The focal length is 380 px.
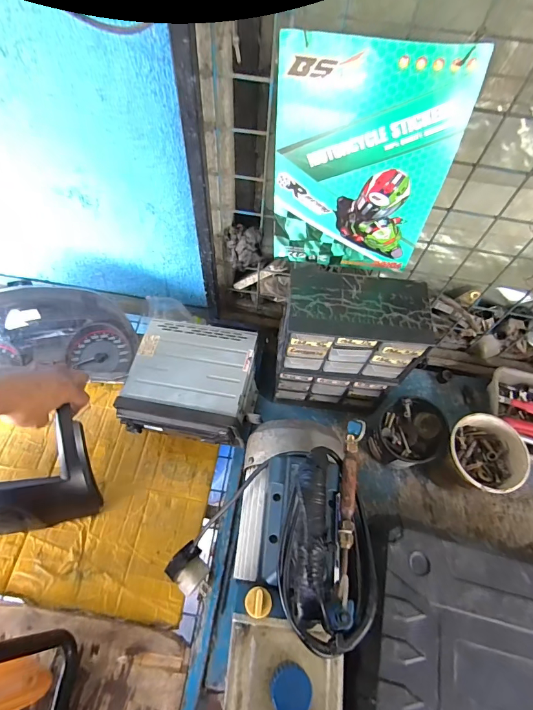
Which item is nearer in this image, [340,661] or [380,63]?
[380,63]

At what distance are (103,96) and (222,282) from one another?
300 millimetres

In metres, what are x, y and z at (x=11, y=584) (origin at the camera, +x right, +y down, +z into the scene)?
(-0.353, 0.317, 0.526)

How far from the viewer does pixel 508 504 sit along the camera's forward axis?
0.597 metres

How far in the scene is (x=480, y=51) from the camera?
12.08 inches

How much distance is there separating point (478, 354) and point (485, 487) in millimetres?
251

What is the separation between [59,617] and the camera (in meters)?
0.503

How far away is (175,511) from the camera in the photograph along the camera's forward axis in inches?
22.58

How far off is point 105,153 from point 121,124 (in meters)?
0.053

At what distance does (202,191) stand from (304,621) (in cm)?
45.4

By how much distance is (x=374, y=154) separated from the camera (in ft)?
1.259

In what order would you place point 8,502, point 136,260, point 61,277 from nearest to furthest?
point 8,502 → point 136,260 → point 61,277

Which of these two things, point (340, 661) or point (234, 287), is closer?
point (340, 661)

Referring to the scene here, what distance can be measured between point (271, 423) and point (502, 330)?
0.402 metres

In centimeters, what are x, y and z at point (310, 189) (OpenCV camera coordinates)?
(4.9, -18.7, 43.0)

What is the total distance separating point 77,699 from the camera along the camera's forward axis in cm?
46.2

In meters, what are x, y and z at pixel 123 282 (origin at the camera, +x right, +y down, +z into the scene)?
(-0.260, -0.132, 0.695)

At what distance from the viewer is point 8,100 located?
0.431 meters

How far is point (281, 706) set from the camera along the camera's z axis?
0.327 meters

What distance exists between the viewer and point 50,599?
1.703 feet

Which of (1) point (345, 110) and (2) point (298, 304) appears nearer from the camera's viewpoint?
(1) point (345, 110)

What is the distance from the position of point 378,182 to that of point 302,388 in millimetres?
318

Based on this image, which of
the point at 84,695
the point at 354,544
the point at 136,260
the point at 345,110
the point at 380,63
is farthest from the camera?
the point at 136,260
